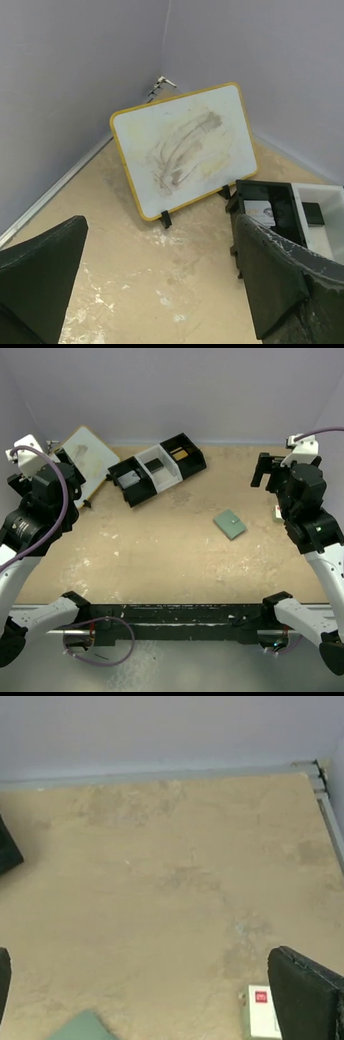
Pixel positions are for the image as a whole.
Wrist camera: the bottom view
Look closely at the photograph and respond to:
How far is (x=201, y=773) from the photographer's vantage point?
0.691 m

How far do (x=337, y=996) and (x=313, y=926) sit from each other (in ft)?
1.588

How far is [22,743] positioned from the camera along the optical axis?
61.9 cm

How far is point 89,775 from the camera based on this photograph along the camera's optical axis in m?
0.673

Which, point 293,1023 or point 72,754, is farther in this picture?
point 72,754

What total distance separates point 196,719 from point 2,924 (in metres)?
0.375

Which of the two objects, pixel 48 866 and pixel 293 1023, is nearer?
pixel 293 1023

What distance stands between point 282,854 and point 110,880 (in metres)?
0.239

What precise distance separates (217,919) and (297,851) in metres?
0.158

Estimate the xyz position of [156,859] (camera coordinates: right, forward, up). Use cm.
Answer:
(-2.2, 60.1, 1.1)

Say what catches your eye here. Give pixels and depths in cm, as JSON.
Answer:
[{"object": "white box", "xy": [261, 1013], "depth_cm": 45.9}]

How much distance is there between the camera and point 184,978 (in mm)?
512

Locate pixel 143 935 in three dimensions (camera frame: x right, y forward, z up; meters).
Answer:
(-0.036, 0.539, -0.083)

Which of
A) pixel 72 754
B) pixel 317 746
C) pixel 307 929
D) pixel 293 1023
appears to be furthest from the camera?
pixel 317 746

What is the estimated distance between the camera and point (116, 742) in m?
0.638

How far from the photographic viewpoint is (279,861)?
24.12 inches

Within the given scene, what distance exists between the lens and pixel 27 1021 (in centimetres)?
47.1

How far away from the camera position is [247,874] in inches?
23.53
